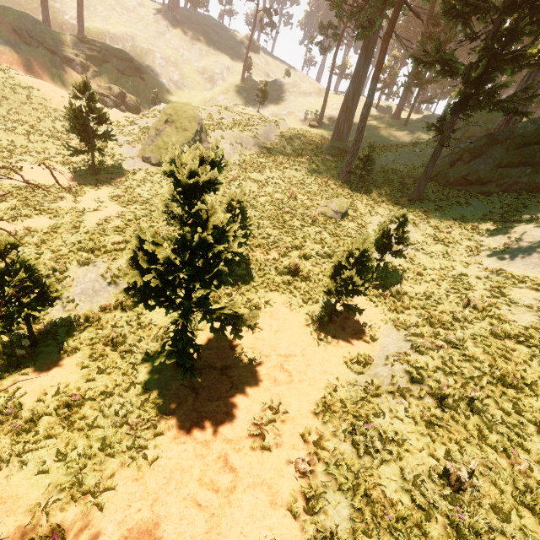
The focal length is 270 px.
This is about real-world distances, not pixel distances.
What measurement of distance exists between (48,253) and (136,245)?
916 centimetres

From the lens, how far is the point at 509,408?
22.4 feet

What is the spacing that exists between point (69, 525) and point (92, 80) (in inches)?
1906

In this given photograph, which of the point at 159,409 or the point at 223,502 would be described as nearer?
the point at 223,502

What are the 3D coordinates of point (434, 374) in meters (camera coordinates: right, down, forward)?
(4.77, 3.01, 7.80)

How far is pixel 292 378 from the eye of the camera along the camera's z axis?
819cm

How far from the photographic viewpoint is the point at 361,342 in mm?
9875

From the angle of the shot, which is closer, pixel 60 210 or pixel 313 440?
pixel 313 440

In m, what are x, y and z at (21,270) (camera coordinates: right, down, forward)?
(-6.27, 0.01, 6.82)

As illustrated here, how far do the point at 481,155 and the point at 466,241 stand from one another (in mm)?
10634

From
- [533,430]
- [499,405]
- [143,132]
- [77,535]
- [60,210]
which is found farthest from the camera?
[143,132]

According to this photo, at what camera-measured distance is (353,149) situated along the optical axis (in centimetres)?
2297

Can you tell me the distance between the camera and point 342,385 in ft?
26.9

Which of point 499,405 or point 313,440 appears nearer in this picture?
point 313,440

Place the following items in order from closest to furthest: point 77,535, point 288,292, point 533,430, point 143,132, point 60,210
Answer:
point 77,535
point 533,430
point 288,292
point 60,210
point 143,132

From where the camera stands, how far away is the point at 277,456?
629cm

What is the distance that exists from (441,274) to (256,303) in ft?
31.5

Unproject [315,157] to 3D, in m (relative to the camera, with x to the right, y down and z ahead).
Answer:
(4.51, -11.26, 26.98)

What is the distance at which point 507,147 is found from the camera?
19938 mm

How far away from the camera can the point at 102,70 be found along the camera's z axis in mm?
37500

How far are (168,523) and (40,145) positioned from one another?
2754cm

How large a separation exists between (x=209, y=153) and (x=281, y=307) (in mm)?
7019

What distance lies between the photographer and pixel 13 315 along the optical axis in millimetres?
7750
